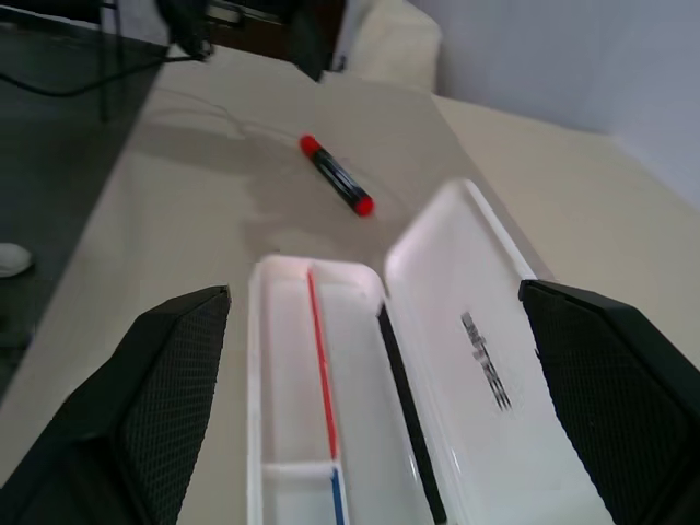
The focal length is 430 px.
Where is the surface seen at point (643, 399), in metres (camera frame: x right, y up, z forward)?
(0.044, -0.020, 0.063)

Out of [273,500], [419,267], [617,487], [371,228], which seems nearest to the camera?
[617,487]

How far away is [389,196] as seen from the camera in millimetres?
408

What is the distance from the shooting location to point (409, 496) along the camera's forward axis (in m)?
0.201

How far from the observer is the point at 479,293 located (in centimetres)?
21.7

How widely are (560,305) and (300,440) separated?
154 millimetres

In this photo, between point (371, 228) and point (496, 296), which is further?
point (371, 228)

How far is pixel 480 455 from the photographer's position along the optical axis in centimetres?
19.2

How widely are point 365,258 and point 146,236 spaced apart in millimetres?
152

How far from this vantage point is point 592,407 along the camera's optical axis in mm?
74

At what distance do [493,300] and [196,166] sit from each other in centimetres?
25.7

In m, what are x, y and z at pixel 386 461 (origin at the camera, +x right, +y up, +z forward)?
(0.021, -0.097, 0.211)

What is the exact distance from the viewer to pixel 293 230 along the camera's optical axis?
32.4 cm

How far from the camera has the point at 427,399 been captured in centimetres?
22.3

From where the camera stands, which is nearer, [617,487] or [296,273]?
[617,487]

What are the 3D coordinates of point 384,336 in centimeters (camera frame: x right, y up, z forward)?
(2.5, -4.5, 26.7)

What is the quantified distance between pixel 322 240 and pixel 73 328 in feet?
0.559

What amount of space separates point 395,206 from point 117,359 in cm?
34.8

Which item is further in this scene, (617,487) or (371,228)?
(371,228)

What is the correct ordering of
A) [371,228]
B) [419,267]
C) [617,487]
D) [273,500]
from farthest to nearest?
[371,228] → [419,267] → [273,500] → [617,487]

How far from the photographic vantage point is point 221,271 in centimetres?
27.1

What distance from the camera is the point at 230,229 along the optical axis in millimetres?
303

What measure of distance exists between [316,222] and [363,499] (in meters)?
0.204
